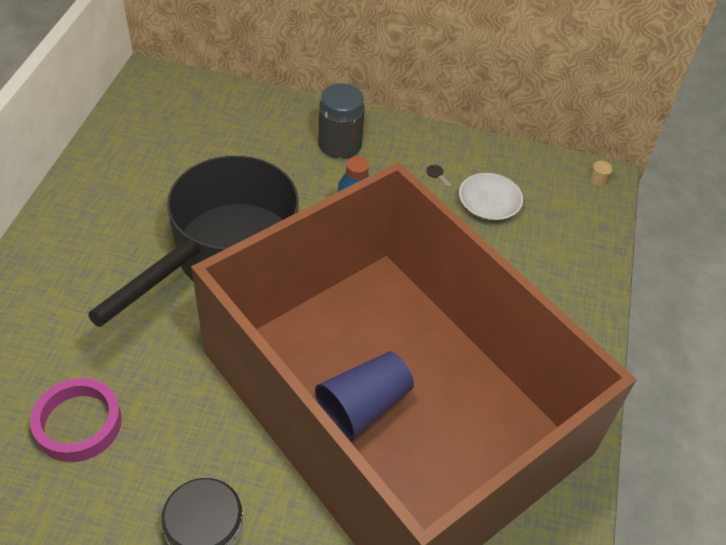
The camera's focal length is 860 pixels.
* **camera distance difference the jar seen at [340, 120] vs the can seen at [202, 514] (metres):** 0.3
* **camera range to the cylinder seen at [601, 173] (metres):** 1.3
* **point [348, 115] vs point [566, 387] nearer:** point [566, 387]
* **spatial distance point [566, 387] to the cylinder seen at [601, 173] (metres):** 0.4
* **d(the pot seen at [211, 216], point [700, 237]) (metres):** 1.4
